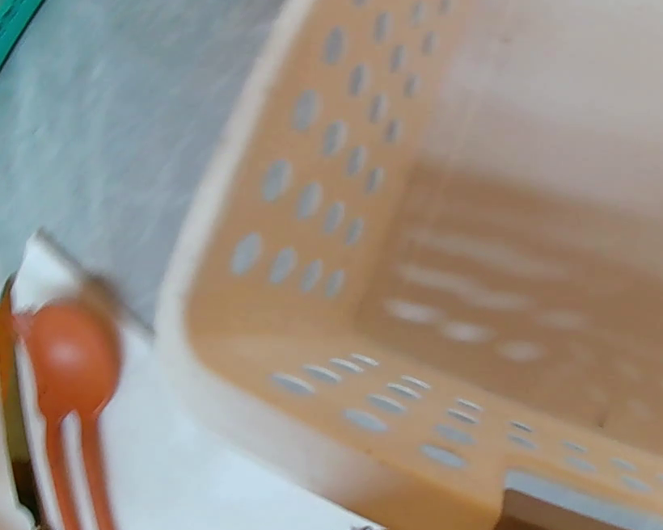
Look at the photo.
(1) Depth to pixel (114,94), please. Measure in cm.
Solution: 21.1 cm
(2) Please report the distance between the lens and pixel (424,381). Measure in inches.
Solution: 5.3 in
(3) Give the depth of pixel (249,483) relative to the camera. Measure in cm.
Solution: 16.8 cm
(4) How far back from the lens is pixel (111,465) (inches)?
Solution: 7.3 in
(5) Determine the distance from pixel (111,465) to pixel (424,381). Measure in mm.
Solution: 130 mm
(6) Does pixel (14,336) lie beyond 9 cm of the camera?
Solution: yes
